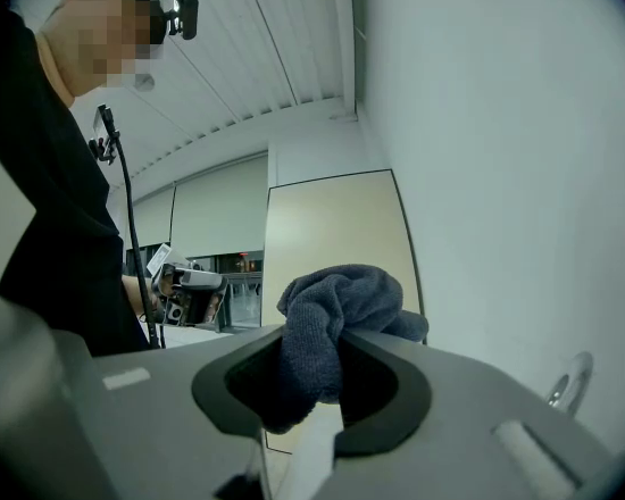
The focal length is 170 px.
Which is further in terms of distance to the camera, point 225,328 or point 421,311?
point 225,328

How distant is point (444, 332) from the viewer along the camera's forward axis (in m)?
0.594

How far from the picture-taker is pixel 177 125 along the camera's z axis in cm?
154.3

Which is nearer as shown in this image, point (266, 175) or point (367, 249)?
point (367, 249)

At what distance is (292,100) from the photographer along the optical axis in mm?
1538

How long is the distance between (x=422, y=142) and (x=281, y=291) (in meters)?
1.094

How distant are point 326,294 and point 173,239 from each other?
118.56 inches

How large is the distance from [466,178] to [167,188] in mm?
3681

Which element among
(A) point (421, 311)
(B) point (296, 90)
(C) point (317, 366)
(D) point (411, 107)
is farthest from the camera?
(B) point (296, 90)

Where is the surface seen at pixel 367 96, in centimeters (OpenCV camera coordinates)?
(51.8, -144.7, 121.6)

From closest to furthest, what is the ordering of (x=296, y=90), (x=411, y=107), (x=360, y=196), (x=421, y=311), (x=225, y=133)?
(x=411, y=107), (x=421, y=311), (x=360, y=196), (x=296, y=90), (x=225, y=133)

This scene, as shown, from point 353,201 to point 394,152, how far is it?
1.433 feet

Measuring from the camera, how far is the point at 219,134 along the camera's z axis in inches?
72.29

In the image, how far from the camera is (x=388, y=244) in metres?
0.952

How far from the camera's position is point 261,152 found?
198.1cm

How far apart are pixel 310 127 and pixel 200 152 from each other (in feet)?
5.109

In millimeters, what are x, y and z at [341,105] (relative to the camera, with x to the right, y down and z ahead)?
(322, -1630, 1542)

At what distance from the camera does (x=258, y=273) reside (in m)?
1.977

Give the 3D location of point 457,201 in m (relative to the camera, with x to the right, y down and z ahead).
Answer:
(0.497, -0.159, 0.466)

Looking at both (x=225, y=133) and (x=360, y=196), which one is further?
(x=225, y=133)

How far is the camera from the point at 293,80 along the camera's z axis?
1.270m

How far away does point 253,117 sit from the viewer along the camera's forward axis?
68.20 inches

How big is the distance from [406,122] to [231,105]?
1.895 m
